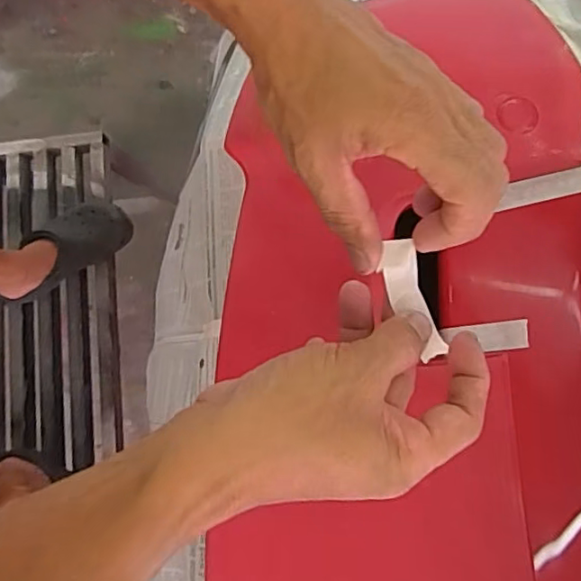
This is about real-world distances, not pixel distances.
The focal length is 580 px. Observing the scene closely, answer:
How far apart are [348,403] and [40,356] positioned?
1043 millimetres

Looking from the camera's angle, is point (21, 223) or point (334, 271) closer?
point (334, 271)

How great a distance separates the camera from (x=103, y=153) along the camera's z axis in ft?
3.93

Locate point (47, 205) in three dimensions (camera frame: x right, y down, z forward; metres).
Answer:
(-0.487, -0.178, 1.177)

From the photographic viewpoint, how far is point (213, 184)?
0.66m

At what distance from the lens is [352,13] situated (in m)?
0.24

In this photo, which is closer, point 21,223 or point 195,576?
point 195,576

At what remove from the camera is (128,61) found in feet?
6.48

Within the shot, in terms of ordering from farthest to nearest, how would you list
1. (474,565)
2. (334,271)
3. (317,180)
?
(474,565) > (334,271) > (317,180)

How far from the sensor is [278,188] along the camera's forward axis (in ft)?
1.32

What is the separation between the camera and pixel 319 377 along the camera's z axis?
0.25 metres

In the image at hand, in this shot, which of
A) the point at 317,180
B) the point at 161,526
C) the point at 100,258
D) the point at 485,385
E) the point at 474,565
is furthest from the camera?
the point at 100,258

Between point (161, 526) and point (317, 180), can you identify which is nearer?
point (161, 526)

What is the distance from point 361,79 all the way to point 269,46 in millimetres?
44

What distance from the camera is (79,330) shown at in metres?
1.17

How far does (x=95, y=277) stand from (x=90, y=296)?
38mm

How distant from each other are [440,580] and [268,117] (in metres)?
0.51

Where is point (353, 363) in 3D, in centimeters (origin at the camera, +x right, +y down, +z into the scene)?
(2.8, 3.0, 25.6)

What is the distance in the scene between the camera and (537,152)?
0.40 metres

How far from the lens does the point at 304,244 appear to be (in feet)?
1.31

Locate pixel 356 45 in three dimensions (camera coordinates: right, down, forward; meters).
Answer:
(0.028, -0.105, 0.234)

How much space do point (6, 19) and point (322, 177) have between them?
2.23 metres

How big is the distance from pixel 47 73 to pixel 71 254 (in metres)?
1.19
